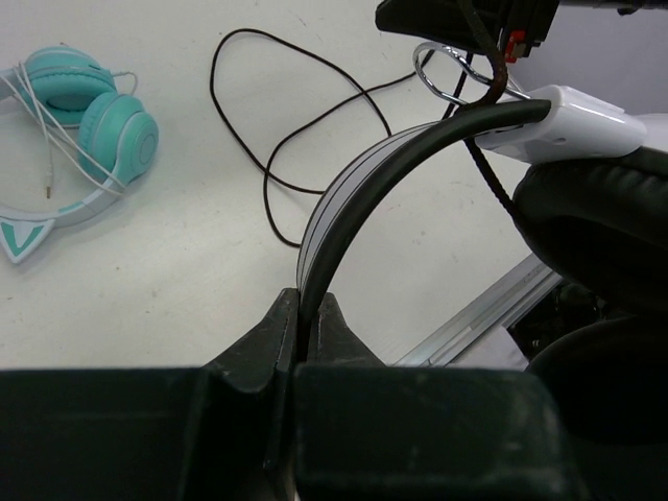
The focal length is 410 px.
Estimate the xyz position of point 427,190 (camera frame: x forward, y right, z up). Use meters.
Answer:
(0.561, 0.139, 0.087)

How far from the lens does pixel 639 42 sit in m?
0.581

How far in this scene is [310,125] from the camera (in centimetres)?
54.4

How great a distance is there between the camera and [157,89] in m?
0.499

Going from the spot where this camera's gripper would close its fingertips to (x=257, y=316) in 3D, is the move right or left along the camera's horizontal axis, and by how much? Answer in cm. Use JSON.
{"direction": "left", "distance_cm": 6.8}

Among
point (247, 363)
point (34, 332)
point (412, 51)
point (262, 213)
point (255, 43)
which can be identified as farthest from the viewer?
point (412, 51)

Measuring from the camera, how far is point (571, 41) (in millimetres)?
644

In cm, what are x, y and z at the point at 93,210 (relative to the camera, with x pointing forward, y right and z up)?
(40.8, -23.3, 4.4)

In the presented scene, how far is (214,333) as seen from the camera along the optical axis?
0.420 meters

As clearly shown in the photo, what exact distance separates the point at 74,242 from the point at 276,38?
0.387 metres

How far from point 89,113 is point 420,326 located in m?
0.414

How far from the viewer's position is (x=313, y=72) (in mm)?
578

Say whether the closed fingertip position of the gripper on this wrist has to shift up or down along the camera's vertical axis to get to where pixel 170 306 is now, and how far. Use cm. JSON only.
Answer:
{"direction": "down", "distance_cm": 3.6}

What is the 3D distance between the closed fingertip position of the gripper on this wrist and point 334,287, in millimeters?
326

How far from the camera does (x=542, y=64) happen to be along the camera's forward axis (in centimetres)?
69.3

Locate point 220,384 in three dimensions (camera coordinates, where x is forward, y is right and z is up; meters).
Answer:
(0.040, -0.010, -0.013)

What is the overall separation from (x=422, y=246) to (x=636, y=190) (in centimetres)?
39.7

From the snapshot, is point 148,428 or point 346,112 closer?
point 148,428

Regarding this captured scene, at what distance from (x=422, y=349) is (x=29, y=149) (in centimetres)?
48.4

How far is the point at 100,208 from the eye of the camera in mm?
415

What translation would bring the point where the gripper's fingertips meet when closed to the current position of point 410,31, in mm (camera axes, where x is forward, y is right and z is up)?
(119, 61, 164)

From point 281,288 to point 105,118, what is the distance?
0.793 ft

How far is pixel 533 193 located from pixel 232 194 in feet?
1.223

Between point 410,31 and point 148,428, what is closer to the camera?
point 148,428

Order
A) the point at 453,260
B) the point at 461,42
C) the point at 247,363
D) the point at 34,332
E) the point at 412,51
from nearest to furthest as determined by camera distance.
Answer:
the point at 247,363 < the point at 461,42 < the point at 34,332 < the point at 453,260 < the point at 412,51

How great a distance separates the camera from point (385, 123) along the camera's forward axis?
0.580 metres

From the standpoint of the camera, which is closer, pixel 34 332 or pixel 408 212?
pixel 34 332
